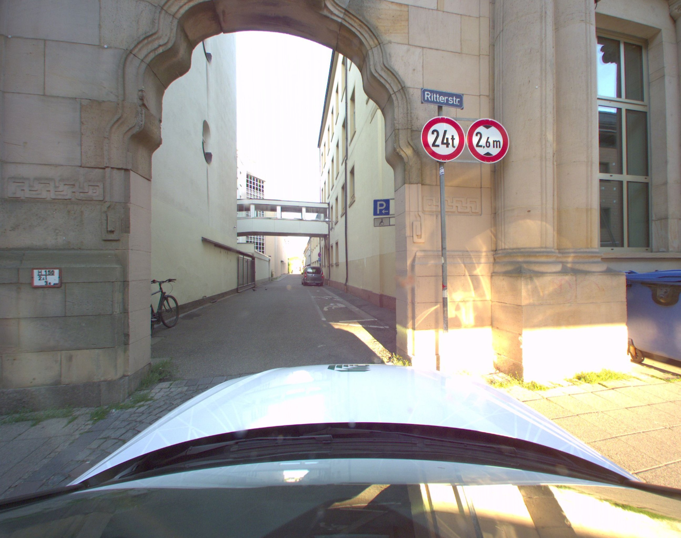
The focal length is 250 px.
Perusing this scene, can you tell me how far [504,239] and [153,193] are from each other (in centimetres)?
476

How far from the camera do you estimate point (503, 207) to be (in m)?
3.53

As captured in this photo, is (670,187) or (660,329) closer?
(660,329)

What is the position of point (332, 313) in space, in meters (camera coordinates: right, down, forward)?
(-0.37, 1.34, 7.63)

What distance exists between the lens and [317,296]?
1279 centimetres

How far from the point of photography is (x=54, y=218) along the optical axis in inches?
110

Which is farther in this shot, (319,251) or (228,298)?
(319,251)

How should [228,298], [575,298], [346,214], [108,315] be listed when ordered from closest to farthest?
[108,315] → [575,298] → [228,298] → [346,214]

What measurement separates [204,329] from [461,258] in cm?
524

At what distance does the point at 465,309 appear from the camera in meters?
3.58

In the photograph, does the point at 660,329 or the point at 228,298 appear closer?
the point at 660,329

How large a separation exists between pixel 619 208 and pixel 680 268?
2069 mm

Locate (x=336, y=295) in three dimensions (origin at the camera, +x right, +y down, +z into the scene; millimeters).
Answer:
(-454, 1465, 13402)

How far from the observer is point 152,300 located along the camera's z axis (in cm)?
327

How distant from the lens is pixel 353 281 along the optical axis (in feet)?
43.1

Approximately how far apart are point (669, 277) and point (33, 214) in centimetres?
759

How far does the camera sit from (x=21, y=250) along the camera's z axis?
272cm

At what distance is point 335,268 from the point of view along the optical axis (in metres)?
19.4

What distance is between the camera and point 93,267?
9.07 feet

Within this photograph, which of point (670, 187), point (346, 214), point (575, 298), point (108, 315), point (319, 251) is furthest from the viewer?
point (319, 251)

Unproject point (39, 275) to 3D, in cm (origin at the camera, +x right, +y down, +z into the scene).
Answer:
(-320, 8, 266)

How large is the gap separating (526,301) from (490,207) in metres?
1.44

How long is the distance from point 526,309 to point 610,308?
4.30 feet
